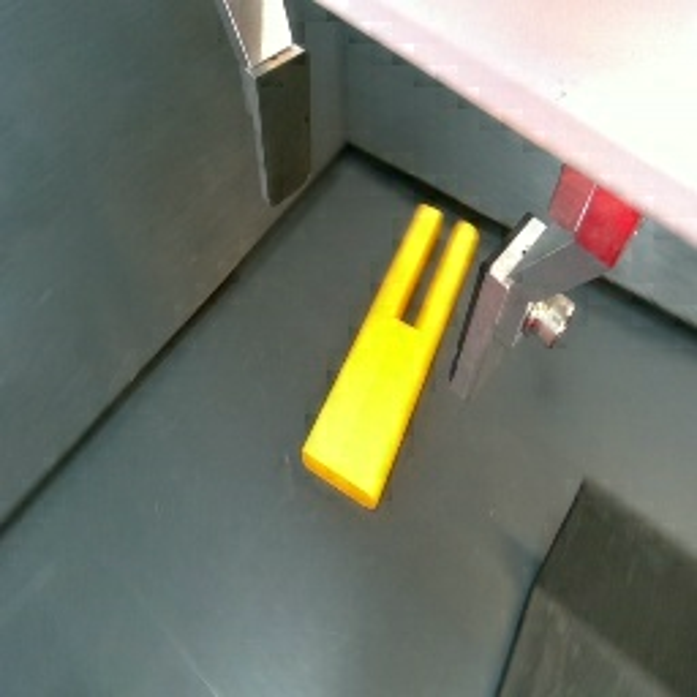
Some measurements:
Of pixel <221, 66> and pixel <69, 355>, is the latter farther from the camera?
nope
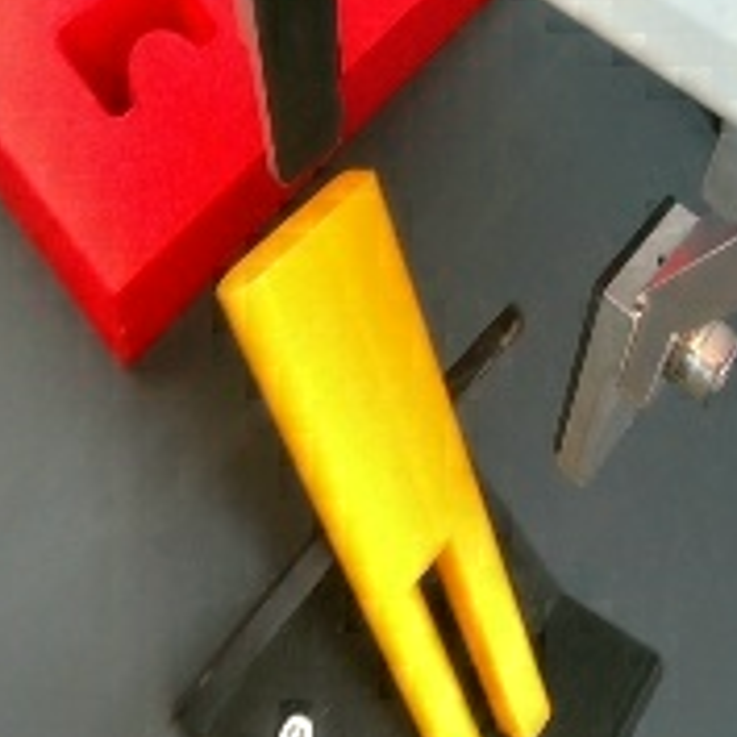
Of pixel <10, 264> and pixel <251, 655>, is the latter farther from the camera?
nope
